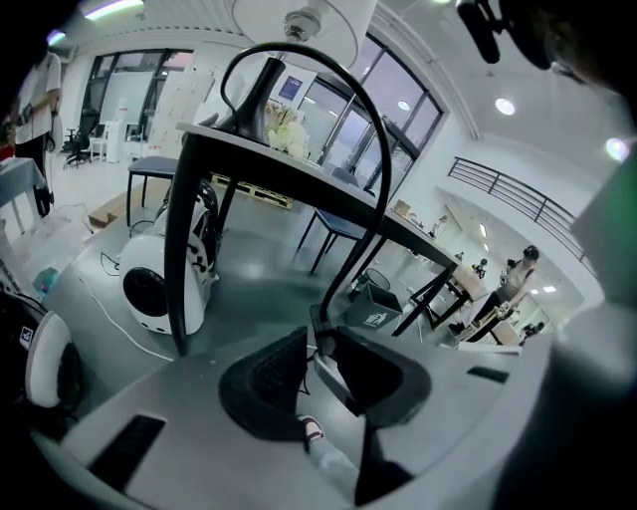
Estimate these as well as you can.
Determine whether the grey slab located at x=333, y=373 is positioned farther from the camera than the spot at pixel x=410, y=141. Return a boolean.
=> False
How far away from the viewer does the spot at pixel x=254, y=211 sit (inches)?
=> 64 in
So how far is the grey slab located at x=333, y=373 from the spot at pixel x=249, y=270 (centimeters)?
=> 95 cm
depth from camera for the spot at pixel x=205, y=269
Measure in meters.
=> 0.52 m
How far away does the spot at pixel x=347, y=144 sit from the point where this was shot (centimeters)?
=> 308 cm
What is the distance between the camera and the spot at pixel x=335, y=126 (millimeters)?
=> 2738 mm
